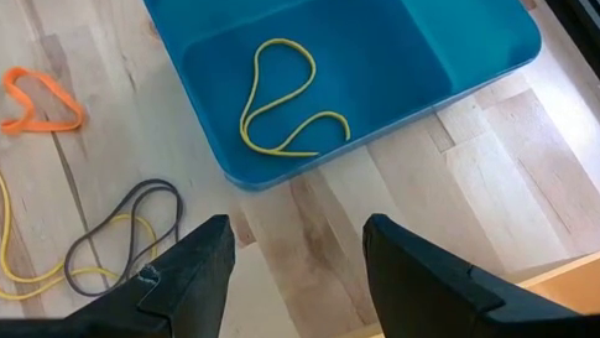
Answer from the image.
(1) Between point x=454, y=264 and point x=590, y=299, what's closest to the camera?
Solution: Point x=454, y=264.
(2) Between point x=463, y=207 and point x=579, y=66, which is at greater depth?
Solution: Point x=579, y=66.
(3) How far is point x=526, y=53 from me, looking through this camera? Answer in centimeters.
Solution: 22.5 cm.
